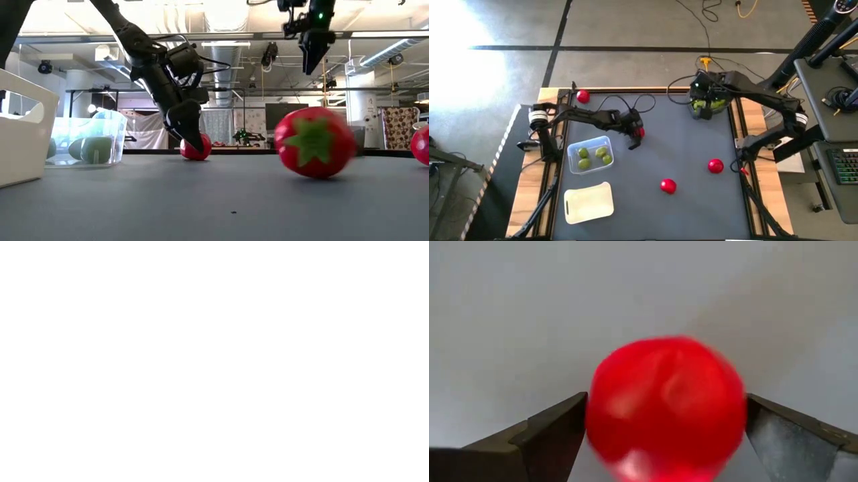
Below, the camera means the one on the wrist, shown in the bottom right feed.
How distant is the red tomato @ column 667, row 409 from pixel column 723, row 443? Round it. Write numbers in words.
Three centimetres.

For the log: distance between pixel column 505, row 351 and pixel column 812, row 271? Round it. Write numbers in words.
Twenty-two centimetres.

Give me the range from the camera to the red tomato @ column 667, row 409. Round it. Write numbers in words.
Eight centimetres.

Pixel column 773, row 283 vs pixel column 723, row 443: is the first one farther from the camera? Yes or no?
Yes.

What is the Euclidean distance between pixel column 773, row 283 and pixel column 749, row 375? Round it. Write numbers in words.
Seven centimetres.

